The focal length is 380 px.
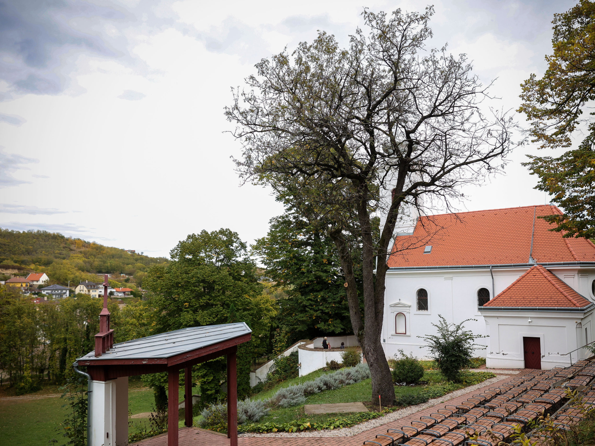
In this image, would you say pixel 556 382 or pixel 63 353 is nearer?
pixel 556 382

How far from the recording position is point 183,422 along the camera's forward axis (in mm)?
16851

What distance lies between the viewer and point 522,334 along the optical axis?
19.6 metres

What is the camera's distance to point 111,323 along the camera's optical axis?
47410mm

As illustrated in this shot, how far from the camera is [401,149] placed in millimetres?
14966

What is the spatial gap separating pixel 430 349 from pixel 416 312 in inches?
100

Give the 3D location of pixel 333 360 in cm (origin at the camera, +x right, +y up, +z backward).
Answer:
(235, -884, -2428)

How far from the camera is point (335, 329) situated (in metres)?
29.5

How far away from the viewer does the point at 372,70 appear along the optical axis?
12.2 meters

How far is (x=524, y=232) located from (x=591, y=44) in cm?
1590

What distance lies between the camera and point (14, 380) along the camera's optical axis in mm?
41214

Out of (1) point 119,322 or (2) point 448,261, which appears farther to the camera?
(1) point 119,322

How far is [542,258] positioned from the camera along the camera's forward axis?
22008mm

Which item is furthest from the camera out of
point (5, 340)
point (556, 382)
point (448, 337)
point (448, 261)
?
point (5, 340)

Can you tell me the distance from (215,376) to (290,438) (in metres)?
16.5

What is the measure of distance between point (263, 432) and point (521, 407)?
634 centimetres

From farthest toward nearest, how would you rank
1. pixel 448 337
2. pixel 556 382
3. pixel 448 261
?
1. pixel 448 261
2. pixel 448 337
3. pixel 556 382

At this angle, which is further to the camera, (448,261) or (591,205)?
(448,261)

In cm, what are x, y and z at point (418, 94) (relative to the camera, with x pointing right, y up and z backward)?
(406, 431, -1261)

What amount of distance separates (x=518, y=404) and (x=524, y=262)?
1667 centimetres

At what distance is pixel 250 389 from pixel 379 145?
20.5m

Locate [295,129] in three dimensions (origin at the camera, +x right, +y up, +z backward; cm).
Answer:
(-6, 304, -1229)

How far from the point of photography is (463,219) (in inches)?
1084
